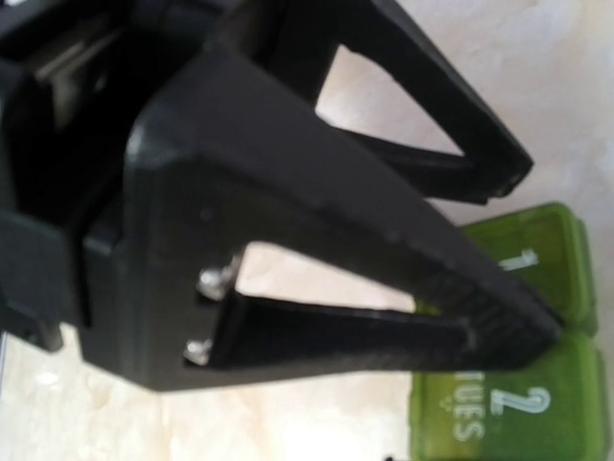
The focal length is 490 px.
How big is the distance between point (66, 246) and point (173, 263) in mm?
16

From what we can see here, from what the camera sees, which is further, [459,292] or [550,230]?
[550,230]

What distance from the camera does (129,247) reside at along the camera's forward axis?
0.059 m

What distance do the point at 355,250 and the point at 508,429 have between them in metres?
0.056

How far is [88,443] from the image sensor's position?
221 mm

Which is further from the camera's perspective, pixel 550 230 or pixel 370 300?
pixel 370 300

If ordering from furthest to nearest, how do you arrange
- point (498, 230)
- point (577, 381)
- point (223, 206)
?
1. point (498, 230)
2. point (577, 381)
3. point (223, 206)

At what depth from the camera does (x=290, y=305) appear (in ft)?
0.316

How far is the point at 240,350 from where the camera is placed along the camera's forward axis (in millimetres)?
90

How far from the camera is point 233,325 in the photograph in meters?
0.092

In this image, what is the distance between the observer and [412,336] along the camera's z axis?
0.294 feet

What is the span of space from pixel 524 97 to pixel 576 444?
0.362ft

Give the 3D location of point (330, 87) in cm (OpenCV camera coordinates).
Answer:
(1.3, -6.6, 22.0)

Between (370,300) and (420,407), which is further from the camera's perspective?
(370,300)

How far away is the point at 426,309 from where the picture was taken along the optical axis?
11.3 cm

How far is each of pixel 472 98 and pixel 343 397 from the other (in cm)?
9.3

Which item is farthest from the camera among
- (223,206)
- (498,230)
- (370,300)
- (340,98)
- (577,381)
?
(340,98)

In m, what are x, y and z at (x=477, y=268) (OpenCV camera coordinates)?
(0.026, 0.006, 0.071)

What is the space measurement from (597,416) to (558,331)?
0.058 feet

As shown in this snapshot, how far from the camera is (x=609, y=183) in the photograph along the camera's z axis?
118mm

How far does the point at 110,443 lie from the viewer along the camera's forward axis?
209 mm

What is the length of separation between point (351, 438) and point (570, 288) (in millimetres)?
77

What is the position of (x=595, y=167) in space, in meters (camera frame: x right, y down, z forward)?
(0.081, -0.018, 0.123)
